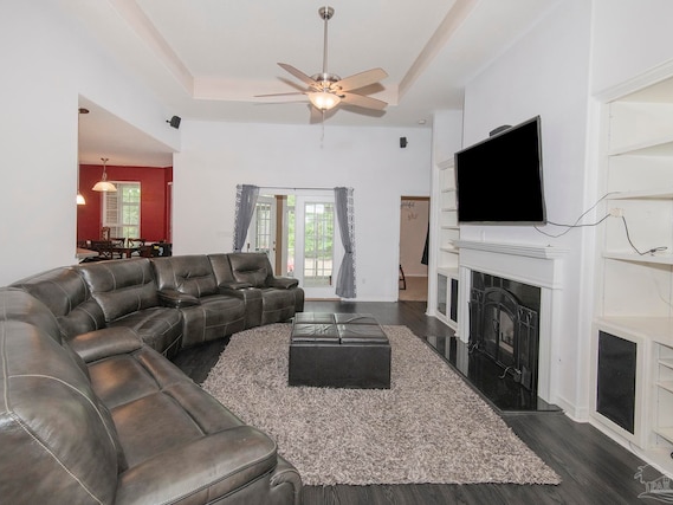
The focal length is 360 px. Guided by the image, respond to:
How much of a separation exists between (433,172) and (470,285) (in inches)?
81.5

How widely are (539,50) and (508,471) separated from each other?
3.27 metres

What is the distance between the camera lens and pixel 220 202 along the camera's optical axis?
6572 millimetres

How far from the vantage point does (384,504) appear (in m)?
1.77

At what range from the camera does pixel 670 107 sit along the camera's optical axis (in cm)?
255

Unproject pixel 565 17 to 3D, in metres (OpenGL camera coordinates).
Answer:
(1.78, 1.84, -2.87)

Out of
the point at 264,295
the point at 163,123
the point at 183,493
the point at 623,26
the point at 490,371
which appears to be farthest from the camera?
the point at 163,123

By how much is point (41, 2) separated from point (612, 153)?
4.60 metres

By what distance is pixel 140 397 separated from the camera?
1.80 meters

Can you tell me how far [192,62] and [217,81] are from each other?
0.60 m

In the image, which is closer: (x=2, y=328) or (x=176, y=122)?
(x=2, y=328)

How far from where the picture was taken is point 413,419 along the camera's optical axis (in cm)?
251

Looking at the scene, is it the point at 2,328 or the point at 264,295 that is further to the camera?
the point at 264,295

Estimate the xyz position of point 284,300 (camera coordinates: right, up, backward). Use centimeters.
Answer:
(-72, -67, -493)

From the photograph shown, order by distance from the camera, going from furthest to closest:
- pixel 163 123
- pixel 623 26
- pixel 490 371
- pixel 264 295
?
pixel 163 123, pixel 264 295, pixel 490 371, pixel 623 26

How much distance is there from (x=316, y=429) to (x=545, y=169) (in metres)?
2.75

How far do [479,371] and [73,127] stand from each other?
14.9 feet

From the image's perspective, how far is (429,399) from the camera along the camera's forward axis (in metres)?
2.82

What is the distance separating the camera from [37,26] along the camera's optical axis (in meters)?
2.88

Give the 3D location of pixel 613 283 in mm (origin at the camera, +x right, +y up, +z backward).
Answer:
(1943, -216, -2601)

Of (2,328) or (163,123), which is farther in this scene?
(163,123)

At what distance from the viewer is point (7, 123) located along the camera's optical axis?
2.61 meters

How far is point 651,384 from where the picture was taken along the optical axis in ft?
7.23
